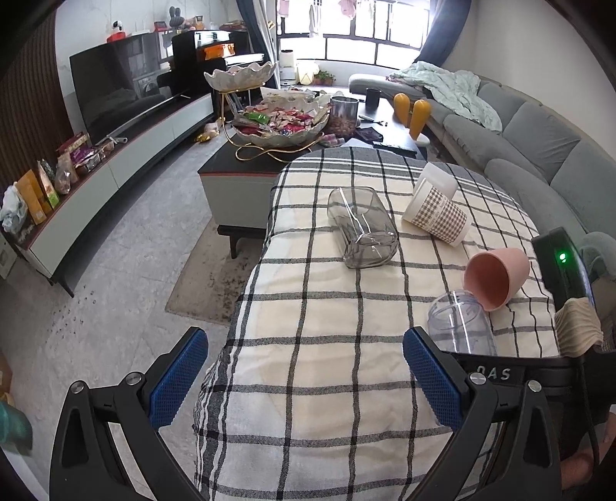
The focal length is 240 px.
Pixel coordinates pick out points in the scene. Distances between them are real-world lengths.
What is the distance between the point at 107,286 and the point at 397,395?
1.19m

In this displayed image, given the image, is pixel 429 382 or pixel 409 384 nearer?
pixel 429 382

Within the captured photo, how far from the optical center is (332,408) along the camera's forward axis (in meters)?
0.18

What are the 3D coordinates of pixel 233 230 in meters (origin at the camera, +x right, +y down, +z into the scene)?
(-0.243, -0.106, 0.771)

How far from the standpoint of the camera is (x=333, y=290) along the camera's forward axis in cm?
26.0

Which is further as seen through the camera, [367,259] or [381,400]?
[367,259]

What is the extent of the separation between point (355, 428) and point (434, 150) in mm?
2124

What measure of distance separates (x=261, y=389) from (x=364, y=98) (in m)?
1.61

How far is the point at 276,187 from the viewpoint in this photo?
382mm

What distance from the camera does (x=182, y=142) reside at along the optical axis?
168.7 centimetres

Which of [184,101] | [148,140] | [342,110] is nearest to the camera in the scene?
[342,110]

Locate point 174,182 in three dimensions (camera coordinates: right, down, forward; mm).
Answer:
(-864, -523, 1324)

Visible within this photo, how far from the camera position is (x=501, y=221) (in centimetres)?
35.0

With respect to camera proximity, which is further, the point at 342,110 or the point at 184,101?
the point at 184,101

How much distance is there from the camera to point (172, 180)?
134.9 centimetres

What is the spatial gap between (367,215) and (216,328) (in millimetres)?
653

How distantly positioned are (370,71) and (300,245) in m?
4.80

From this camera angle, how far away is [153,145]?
1.21m

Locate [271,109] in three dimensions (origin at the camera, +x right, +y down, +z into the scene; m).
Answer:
(-0.112, -0.499, 0.654)

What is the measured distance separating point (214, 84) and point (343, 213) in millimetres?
499

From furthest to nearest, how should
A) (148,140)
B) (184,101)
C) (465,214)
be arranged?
1. (184,101)
2. (148,140)
3. (465,214)

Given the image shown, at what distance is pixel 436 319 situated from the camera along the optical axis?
0.633 ft

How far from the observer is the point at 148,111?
129.2 centimetres
